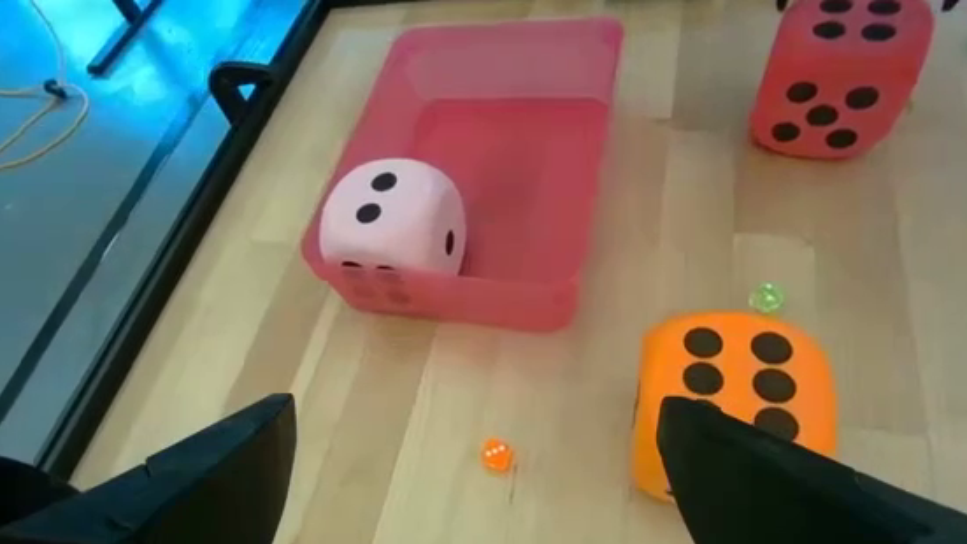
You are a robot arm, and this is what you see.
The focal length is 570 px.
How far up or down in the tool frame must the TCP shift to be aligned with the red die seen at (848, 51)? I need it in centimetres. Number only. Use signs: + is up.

+9.1

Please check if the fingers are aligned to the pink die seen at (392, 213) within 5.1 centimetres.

yes

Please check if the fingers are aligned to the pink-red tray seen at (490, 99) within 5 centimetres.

no

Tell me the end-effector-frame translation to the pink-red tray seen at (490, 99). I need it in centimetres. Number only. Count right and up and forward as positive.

[+5.0, +6.9, +43.2]

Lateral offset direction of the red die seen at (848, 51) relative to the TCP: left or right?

right

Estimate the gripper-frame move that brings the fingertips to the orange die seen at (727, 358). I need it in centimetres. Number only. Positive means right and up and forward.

[+13.1, -4.9, +14.2]

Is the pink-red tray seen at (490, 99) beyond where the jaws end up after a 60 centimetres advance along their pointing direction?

no

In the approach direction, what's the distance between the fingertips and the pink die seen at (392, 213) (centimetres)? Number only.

25.7

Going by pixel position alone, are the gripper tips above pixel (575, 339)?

no

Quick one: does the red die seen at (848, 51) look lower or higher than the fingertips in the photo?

higher

